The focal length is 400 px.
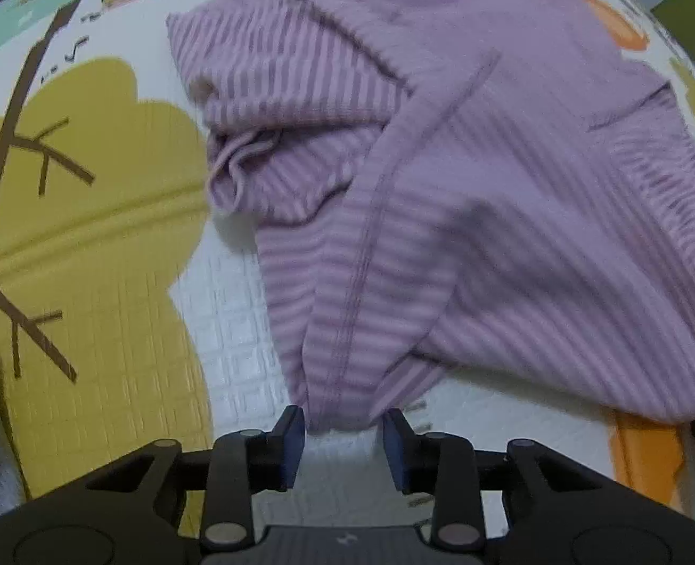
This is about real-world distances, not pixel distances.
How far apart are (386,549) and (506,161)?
0.578 ft

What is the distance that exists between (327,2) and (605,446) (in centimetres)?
31.0

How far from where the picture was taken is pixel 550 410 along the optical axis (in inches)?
6.72

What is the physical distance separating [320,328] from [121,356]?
10.3 cm

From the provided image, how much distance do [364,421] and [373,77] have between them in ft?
0.547

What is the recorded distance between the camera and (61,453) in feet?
0.485

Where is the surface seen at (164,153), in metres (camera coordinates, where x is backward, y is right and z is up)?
(-0.211, -0.108, 0.079)

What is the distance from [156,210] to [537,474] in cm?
20.9

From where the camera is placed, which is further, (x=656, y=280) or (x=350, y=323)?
(x=656, y=280)

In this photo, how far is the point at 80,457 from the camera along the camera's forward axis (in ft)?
0.487

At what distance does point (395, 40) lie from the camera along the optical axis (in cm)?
19.8

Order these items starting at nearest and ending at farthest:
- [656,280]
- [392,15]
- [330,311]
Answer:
[330,311]
[656,280]
[392,15]

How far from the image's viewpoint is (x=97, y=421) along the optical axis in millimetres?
156

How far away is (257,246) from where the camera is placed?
0.193 metres

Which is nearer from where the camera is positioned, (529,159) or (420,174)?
(420,174)

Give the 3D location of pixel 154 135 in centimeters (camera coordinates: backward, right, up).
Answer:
(-21.6, -11.9, 9.4)

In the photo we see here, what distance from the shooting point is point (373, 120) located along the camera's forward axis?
0.610 ft

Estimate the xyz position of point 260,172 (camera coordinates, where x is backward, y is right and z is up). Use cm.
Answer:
(-19.2, -4.3, 5.6)

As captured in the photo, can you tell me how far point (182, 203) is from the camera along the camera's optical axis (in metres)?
0.200

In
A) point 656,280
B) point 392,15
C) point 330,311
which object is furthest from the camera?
point 392,15

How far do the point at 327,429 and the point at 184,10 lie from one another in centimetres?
35.3

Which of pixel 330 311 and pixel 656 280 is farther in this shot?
pixel 656 280

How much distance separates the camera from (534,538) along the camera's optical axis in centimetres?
5.1
